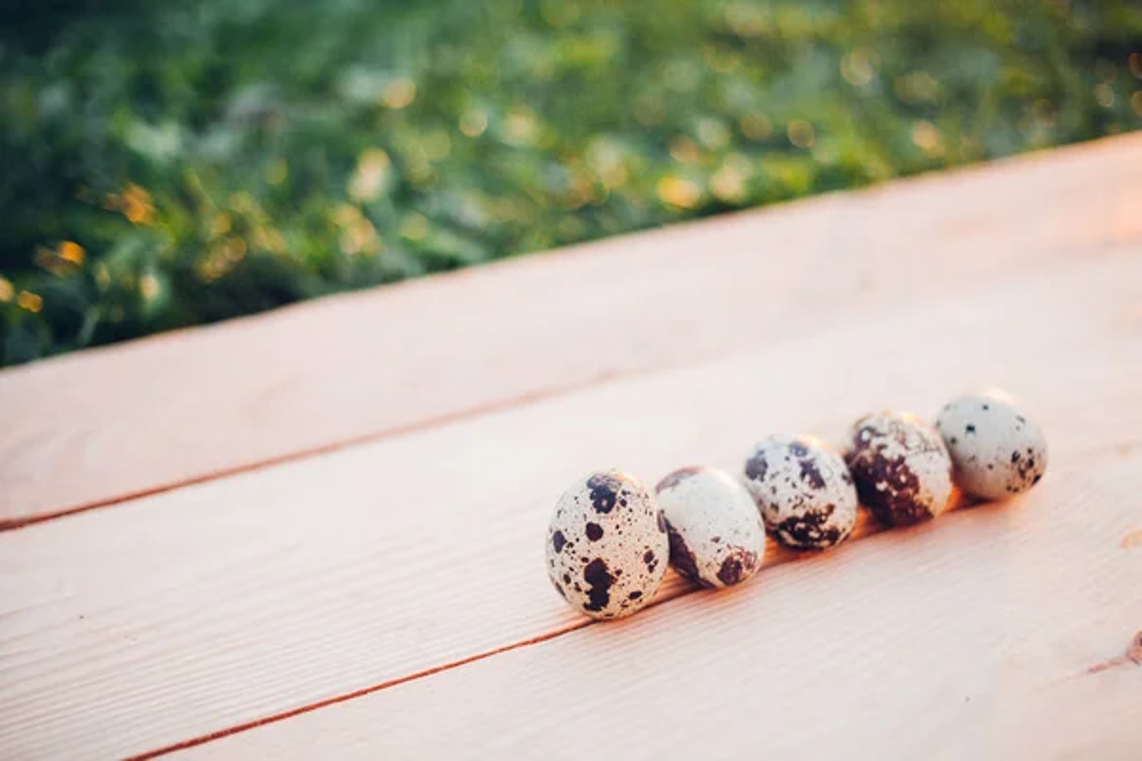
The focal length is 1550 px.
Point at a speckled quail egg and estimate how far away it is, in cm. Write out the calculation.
Position in the image: (608, 545)
Edges: (606, 617), (610, 470)
Span in the image = sqrt((610 - 606)^2 + (617 - 470)^2) = 147 px
True span ≈ 3.2 cm
Depth = focal length * true span / span in the image = 1550 * 3.2 / 147 = 33.7 cm
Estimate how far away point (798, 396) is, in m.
0.424
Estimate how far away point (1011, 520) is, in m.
0.372
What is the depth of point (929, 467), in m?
0.362
